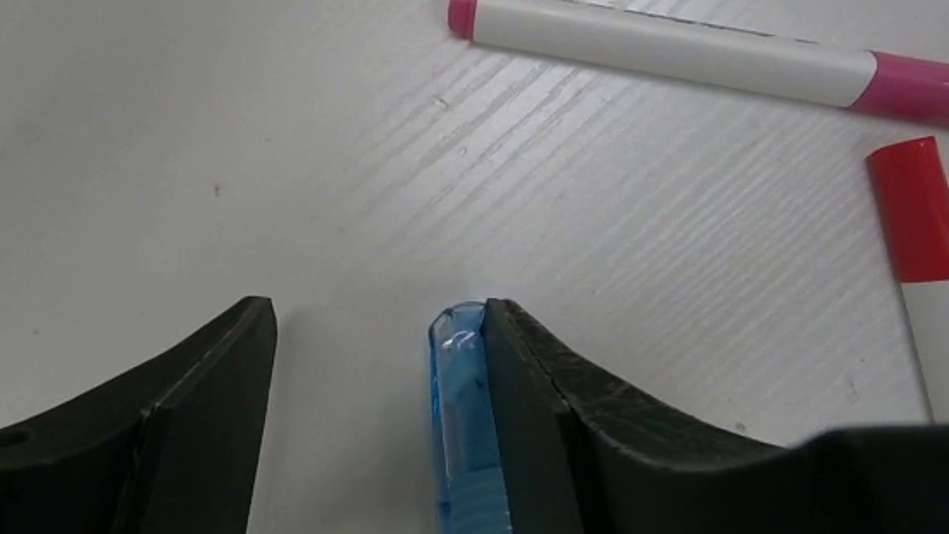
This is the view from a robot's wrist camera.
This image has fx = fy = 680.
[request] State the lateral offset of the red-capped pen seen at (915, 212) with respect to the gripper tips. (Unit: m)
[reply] 0.116 metres right
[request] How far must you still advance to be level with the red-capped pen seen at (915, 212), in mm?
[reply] 12 millimetres
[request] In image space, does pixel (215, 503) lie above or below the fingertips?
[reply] below
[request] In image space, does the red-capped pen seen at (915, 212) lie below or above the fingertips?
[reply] above
